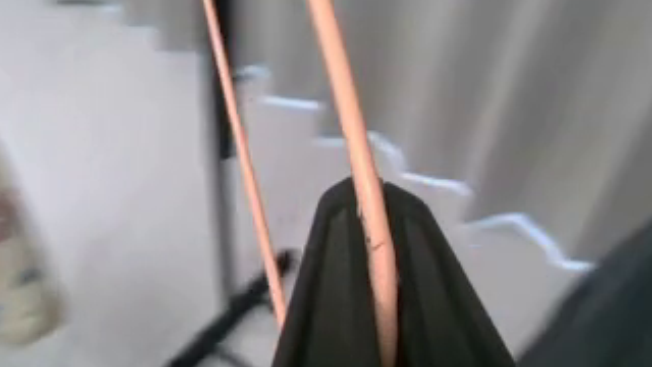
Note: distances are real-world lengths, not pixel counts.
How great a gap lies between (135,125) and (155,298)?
51.0 centimetres

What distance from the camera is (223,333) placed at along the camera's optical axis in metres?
1.245

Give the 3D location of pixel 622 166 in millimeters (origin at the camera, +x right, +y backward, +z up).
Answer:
(552, -1236, 32)

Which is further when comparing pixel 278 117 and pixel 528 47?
pixel 278 117

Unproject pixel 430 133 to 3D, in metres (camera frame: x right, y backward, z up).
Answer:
(0.236, -1.508, 0.112)

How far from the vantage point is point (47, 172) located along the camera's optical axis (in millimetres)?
1495

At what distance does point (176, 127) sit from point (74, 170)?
10.56 inches

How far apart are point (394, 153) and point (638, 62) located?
0.632 metres

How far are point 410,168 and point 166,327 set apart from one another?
0.687m

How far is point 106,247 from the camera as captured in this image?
1374 mm

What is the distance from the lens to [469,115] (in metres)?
1.434

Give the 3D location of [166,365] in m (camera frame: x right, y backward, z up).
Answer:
(-0.295, -1.179, -0.334)

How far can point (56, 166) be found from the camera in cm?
151.2

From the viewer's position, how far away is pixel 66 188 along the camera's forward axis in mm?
1468

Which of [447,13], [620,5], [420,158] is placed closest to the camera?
[620,5]

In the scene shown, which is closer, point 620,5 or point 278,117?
point 620,5

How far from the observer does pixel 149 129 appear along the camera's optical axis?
1.620 m

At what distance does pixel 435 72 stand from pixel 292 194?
0.422 meters

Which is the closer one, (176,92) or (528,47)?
(528,47)

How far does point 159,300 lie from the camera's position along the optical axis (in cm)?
130.4

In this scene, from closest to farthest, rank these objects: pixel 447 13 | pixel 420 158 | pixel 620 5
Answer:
pixel 620 5 < pixel 447 13 < pixel 420 158

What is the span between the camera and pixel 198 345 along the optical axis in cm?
121.3

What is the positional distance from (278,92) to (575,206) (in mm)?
790
